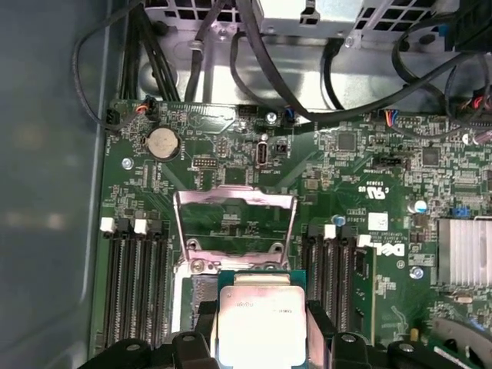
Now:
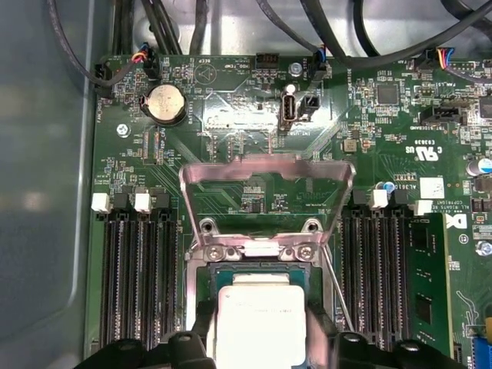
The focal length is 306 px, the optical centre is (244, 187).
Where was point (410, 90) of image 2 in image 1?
[366, 139]
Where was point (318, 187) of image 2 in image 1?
[284, 217]
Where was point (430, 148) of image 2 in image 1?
[379, 188]
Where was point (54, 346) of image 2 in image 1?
[69, 335]
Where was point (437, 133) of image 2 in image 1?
[385, 176]
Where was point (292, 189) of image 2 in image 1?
[262, 218]
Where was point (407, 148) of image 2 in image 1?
[360, 188]
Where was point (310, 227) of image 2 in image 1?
[277, 249]
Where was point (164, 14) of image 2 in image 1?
[165, 64]
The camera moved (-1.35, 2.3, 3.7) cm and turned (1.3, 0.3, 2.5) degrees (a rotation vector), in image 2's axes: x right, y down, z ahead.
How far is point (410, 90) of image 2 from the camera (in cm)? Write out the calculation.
In image 1: (366, 139)
Lens distortion: small
Corrected for the turn = (366, 139) rotated by (-1.3, -0.3, -2.5) degrees = (362, 141)
Disparity in y = 141 - 90 = 51 px
Pixels from centre = 141 - 187 = -46 px
Depth = (focal length · move down - pixels from centre · move ahead) / disparity = (306 · 2.3 - (-46) · 3.7) / 51 = (703.8 - (-170.2)) / 51 = 874 / 51 = 17.1 cm
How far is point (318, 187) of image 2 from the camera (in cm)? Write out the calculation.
In image 1: (284, 217)
Lens distortion: small
Corrected for the turn = (284, 217) rotated by (-1.3, -0.3, -2.5) degrees = (284, 222)
Disparity in y = 222 - 187 = 35 px
Pixels from centre = 222 - 187 = 35 px
Depth = (focal length · move down - pixels from centre · move ahead) / disparity = (306 · 2.3 - 35 · 3.7) / 35 = (703.8 - 129.5) / 35 = 574.3 / 35 = 16.4 cm
